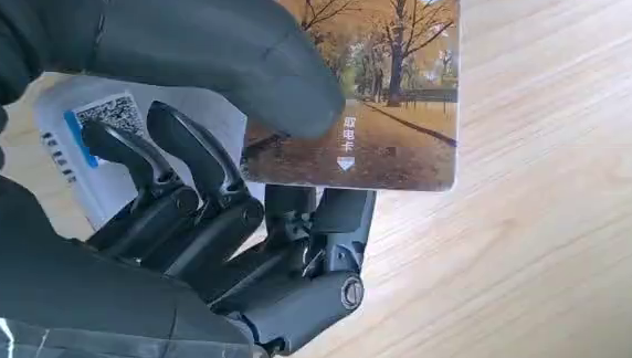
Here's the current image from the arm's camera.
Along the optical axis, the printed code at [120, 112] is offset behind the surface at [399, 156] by 5.9 cm.
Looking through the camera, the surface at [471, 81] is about 23.7 cm away.
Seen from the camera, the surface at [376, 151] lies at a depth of 12.1 cm.
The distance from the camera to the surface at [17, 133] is 18.1 cm.
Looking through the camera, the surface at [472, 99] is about 24.0 cm away.
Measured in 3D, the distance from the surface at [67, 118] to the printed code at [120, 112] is 1.8 cm.
